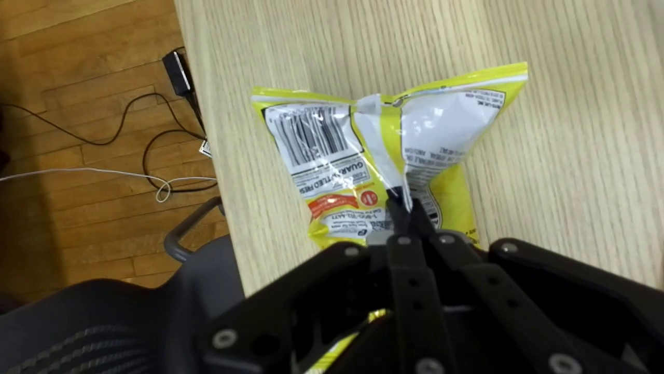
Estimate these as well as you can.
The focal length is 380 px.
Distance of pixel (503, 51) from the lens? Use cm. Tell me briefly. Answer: Looks like 21.8 cm.
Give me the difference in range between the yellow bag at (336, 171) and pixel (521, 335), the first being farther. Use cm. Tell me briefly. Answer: It's 8.7 cm farther away.
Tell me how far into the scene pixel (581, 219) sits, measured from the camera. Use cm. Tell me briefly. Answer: About 21.8 cm from the camera.
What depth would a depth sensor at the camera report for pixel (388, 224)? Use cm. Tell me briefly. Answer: It's 16.7 cm away.
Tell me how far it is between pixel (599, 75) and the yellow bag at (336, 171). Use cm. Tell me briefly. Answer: ~16.2 cm
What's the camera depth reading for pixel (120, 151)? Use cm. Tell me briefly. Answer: The camera is 100.4 cm from pixel (120, 151).
